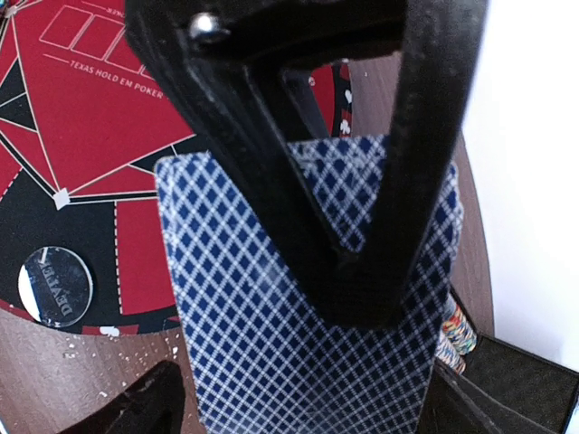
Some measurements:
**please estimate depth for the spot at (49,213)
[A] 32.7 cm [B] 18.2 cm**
B

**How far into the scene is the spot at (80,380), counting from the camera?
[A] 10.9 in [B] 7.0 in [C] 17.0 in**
B

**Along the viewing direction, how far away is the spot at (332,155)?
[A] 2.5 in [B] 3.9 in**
A

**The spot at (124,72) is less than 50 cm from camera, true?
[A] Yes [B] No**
A

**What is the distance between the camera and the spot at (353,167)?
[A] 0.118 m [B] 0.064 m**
B

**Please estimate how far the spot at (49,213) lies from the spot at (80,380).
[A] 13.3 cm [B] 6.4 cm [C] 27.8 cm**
A

